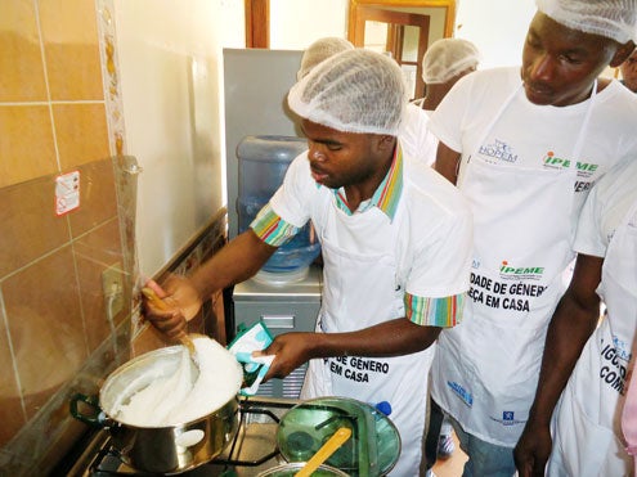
Compute the real length of the white apron @ column 507, row 291.
[1] 83cm
[2] 39cm
Answer: 1
